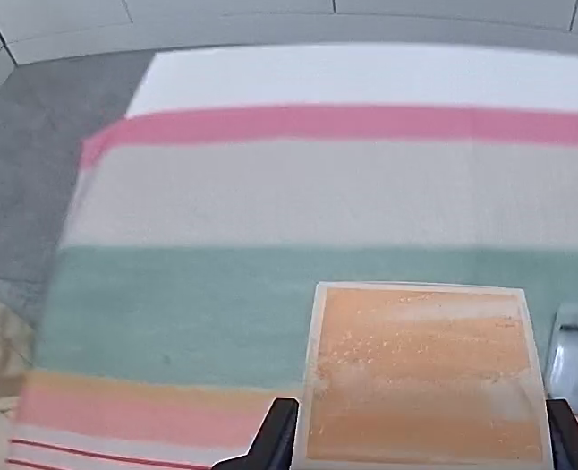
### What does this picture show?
A square, pale orange object with a whitish border sits between dark gripper fingers, above a striped cloth spread over a white surface.

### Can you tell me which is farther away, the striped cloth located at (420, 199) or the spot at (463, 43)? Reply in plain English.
In terms of distance to the camera, between the striped cloth located at (420, 199) and the spot at (463, 43) the larger belongs to the spot at (463, 43).

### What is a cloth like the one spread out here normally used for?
A cloth like this is normally used to cover and protect a surface or to dry things.

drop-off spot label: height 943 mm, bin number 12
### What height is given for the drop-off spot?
The height given for the drop-off spot is 943 mm.

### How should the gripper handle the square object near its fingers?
It should hold it by opposite sides with a gentle, even grip and keep it level.

